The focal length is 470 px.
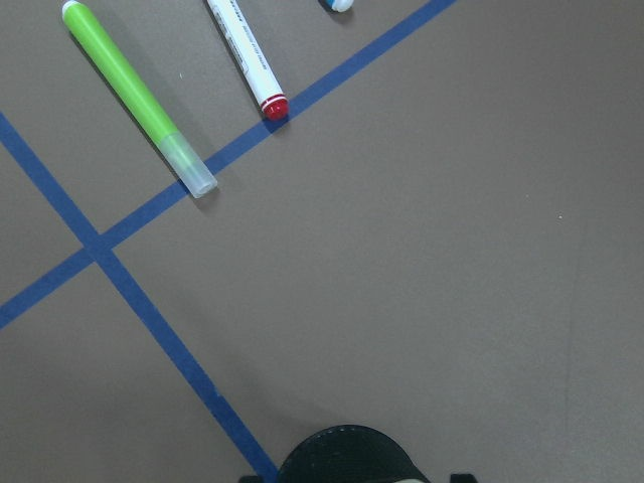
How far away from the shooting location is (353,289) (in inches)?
10.51

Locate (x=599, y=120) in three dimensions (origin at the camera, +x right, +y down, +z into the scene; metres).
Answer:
(0.178, -0.079, 0.298)

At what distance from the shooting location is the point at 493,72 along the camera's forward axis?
295 mm

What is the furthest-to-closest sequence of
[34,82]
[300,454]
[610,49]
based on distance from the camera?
1. [610,49]
2. [34,82]
3. [300,454]

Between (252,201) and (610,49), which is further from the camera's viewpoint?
(610,49)

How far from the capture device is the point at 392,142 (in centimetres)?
28.2

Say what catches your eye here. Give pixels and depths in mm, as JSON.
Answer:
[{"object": "slim light-green marker pen", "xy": [135, 96], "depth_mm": 258}]

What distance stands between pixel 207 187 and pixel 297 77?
87mm

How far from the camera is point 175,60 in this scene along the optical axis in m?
0.28

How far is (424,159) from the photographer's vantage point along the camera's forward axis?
0.28 m

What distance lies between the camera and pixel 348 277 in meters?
0.27

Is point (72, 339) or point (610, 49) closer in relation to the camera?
point (72, 339)

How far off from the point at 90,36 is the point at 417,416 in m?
0.28

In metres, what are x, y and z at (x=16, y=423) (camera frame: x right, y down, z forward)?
(-0.157, 0.093, 0.239)

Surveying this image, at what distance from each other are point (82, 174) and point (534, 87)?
278mm

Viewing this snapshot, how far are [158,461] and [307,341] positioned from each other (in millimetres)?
99

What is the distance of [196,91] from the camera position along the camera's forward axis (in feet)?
0.90

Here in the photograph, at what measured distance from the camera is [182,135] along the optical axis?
269 mm
